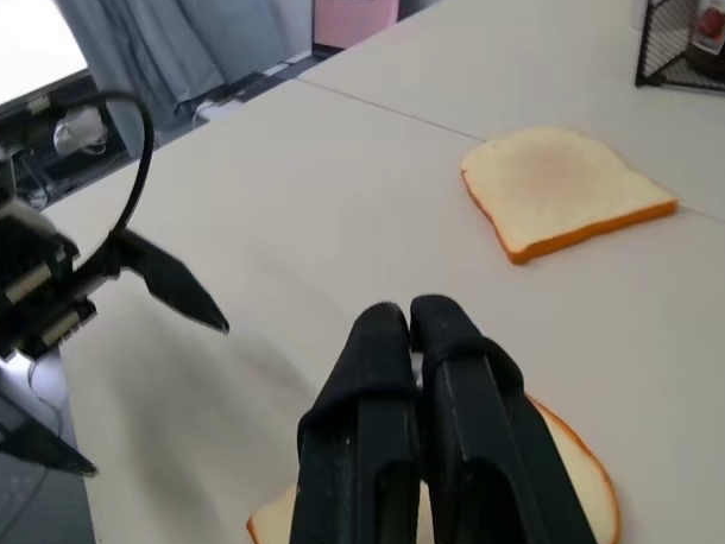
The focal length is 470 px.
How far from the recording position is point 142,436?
0.916 feet

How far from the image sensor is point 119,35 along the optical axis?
1104 mm

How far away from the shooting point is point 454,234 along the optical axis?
33.3cm

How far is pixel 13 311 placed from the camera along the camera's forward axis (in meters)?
0.20

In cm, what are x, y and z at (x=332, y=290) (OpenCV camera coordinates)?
(-2.1, 1.3, 32.6)

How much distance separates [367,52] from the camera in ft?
2.15

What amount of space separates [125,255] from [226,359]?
10.4 centimetres

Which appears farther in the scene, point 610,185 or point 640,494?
point 610,185

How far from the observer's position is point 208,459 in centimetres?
25.6

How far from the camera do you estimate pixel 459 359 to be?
0.07 meters

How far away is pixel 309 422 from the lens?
6.5 centimetres

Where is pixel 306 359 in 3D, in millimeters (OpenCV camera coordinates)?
(-35, 54, 288)

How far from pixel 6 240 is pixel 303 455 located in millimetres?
193

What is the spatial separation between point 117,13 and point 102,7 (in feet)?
0.10

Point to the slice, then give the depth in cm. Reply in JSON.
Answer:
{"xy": [584, 475], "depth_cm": 18.9}

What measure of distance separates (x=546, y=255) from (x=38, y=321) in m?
0.28

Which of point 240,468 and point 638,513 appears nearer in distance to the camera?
point 638,513

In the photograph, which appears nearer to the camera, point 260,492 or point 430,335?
point 430,335
